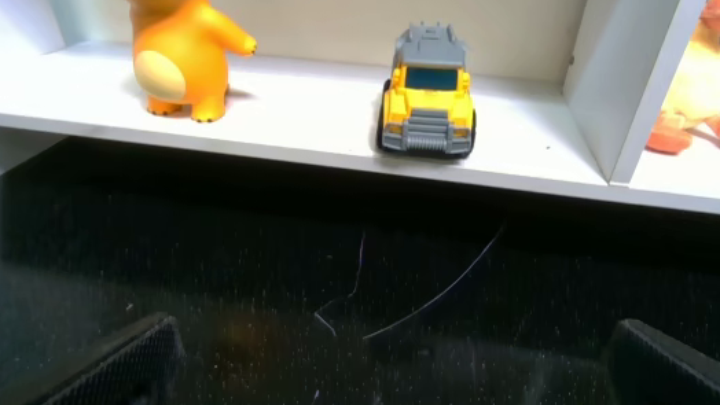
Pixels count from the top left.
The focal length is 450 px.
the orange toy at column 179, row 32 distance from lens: 303 millimeters
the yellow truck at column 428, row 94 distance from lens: 274 millimeters
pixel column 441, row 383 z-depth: 263 millimeters
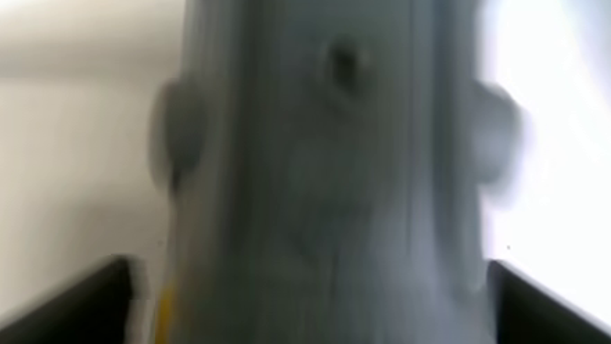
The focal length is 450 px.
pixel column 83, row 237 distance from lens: 114 millimeters
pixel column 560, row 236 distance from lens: 122 millimeters
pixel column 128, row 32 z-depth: 130 millimeters
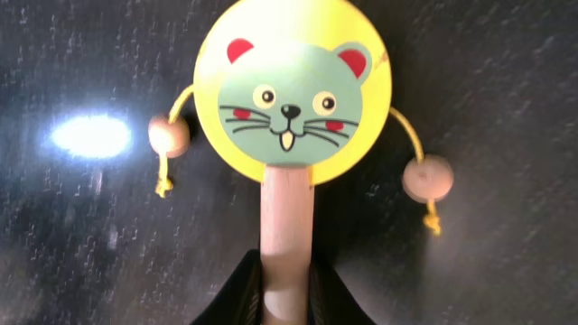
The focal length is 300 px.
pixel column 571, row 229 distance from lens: 81 millimeters
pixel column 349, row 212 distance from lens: 90 millimeters
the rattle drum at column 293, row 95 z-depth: 70 millimeters
